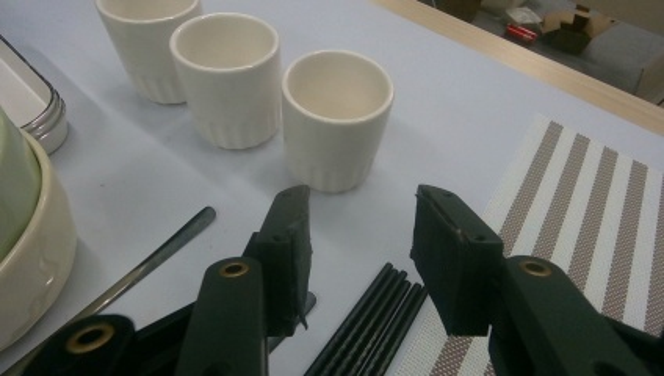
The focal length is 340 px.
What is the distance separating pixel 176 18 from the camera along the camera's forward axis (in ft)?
0.679

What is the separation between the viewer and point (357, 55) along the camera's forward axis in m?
0.201

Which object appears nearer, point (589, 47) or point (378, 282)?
point (378, 282)

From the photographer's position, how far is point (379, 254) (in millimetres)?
204

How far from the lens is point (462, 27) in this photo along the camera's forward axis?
404 millimetres

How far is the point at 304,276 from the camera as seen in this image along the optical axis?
0.272 ft

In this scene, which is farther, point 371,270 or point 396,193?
point 396,193

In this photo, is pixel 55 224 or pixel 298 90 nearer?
pixel 55 224

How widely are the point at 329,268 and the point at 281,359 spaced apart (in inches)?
2.10

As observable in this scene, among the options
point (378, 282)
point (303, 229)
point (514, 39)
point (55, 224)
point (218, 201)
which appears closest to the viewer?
point (303, 229)

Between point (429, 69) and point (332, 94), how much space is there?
0.461ft

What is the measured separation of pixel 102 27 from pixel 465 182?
0.347 meters

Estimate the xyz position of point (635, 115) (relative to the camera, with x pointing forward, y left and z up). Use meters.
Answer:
(0.341, -0.305, 0.074)

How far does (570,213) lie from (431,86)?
14.9 cm

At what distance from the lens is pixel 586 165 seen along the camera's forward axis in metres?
0.264

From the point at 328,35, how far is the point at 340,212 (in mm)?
203

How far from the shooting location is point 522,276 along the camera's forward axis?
0.065 meters

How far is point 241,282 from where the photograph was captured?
6.5 cm

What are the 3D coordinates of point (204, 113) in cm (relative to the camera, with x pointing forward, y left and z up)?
(21.1, 7.9, 4.7)

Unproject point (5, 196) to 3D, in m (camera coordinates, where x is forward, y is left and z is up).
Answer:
(0.117, 0.112, -0.003)

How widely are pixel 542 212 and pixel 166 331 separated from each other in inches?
9.66

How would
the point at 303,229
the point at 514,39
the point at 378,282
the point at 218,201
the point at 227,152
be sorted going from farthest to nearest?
the point at 514,39, the point at 227,152, the point at 218,201, the point at 378,282, the point at 303,229

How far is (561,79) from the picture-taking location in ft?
1.189
